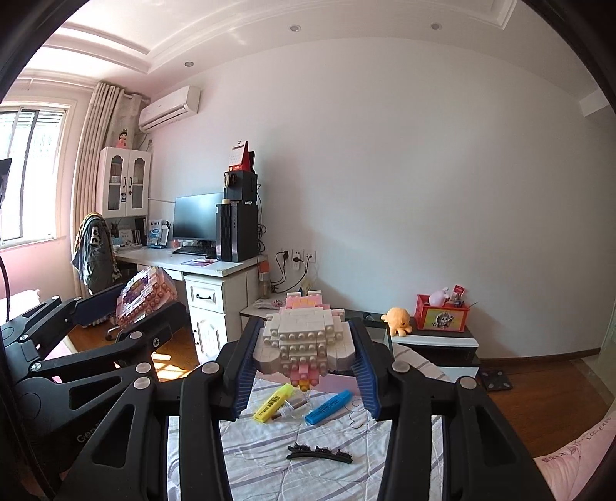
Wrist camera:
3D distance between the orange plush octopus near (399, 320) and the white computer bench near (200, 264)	1.22 m
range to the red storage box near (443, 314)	1.23 m
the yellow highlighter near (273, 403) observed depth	0.36 m
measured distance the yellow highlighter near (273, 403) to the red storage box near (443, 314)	1.26 m
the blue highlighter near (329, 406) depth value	0.35 m
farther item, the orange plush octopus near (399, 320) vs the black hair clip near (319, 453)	the orange plush octopus
